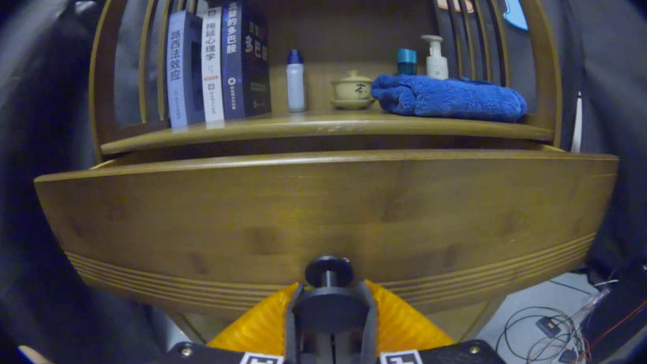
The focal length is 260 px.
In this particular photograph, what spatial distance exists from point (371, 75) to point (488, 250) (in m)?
0.494

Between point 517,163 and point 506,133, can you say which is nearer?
point 517,163

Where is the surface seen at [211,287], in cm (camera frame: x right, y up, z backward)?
(-7.4, -7.7, -14.3)

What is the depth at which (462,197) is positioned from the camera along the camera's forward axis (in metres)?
0.125

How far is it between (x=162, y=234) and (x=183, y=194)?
0.038 meters

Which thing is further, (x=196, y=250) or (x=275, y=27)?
(x=275, y=27)

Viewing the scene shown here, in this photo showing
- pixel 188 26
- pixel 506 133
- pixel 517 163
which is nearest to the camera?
pixel 517 163

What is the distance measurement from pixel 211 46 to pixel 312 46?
0.230m

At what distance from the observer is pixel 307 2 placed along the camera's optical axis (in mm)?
452

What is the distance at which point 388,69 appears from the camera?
1.666 feet

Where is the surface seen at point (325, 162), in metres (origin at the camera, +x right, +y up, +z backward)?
(0.001, 0.011, -0.121)

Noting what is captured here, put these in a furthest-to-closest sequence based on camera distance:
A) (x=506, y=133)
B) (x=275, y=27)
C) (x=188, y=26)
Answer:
(x=275, y=27) > (x=188, y=26) > (x=506, y=133)

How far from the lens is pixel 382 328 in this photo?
88 mm

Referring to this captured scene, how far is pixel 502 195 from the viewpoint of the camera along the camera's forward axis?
4.93 inches

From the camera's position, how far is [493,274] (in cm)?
14.0

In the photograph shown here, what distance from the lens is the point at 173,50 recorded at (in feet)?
1.062

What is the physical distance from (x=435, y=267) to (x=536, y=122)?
0.260 metres

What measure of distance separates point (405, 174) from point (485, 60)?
36.6cm

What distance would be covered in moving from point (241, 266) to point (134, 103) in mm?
553

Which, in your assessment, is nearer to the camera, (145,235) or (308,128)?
(145,235)

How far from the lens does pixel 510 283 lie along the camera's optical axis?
14.2 cm

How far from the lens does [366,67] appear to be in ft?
1.667

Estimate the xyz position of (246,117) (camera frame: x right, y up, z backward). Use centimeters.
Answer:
(-12.6, 12.1, -39.7)
